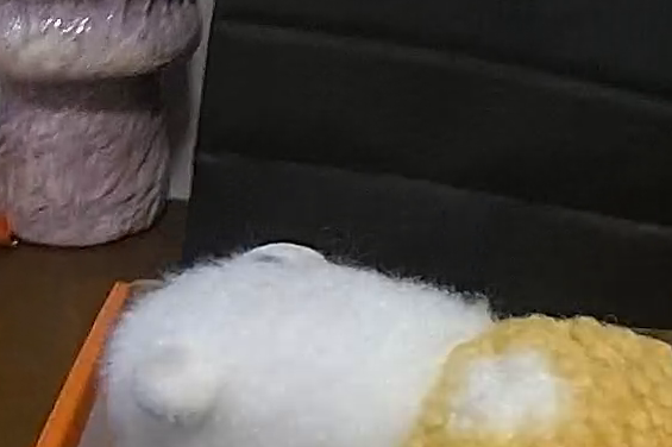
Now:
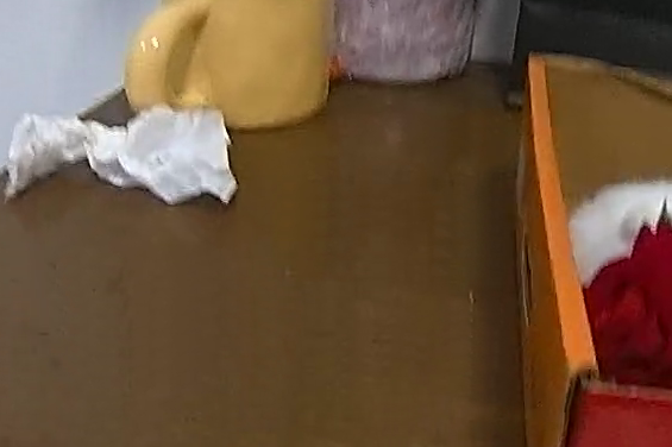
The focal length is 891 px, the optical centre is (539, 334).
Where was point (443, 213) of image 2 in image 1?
out of view
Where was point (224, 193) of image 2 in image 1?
out of view
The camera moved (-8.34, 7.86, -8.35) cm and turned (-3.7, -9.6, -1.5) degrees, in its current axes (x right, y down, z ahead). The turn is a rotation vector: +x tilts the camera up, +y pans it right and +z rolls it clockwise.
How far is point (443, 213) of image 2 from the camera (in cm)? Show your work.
In image 1: out of view, so can't triangulate
Depth ≈ 39.5 cm
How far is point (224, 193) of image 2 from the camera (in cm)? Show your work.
In image 1: out of view, so can't triangulate
Depth ≈ 35.7 cm
